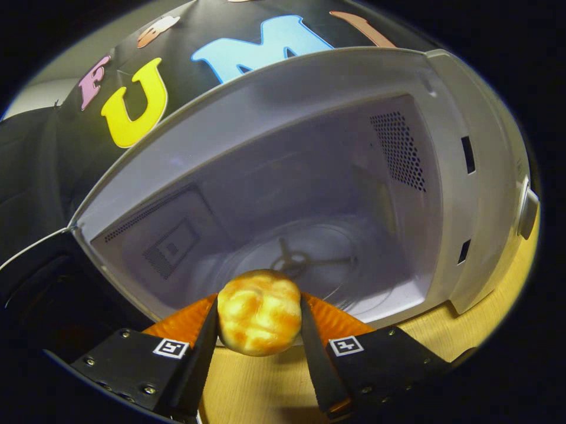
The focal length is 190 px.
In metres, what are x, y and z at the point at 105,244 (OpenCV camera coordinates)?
(-0.161, 0.032, 0.119)

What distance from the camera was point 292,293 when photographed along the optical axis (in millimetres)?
125

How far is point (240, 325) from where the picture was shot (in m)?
0.096

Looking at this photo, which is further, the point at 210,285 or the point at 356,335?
the point at 210,285

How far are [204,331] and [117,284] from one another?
120 millimetres

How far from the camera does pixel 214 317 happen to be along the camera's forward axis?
98mm

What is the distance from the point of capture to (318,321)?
0.303 feet

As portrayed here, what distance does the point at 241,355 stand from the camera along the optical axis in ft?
0.520

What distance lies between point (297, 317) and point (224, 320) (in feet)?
0.151

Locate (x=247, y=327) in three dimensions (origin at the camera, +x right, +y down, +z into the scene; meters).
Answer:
(-0.019, 0.080, 0.095)

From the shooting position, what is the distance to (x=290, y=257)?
0.249m

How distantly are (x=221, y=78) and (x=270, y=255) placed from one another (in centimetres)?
45.9

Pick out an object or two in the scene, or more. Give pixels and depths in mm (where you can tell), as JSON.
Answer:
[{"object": "door", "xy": [494, 204]}, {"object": "turntable", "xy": [312, 265], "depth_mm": 222}, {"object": "open microwave", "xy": [289, 194]}, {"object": "bench", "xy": [254, 383]}, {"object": "bun", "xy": [259, 312], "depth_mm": 103}]

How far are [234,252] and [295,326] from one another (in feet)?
0.698

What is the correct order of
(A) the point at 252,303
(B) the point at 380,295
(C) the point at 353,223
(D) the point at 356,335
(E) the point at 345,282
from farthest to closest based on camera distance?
1. (C) the point at 353,223
2. (E) the point at 345,282
3. (B) the point at 380,295
4. (A) the point at 252,303
5. (D) the point at 356,335

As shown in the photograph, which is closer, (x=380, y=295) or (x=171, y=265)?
(x=380, y=295)

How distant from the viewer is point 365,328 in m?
0.077

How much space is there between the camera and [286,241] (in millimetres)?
282
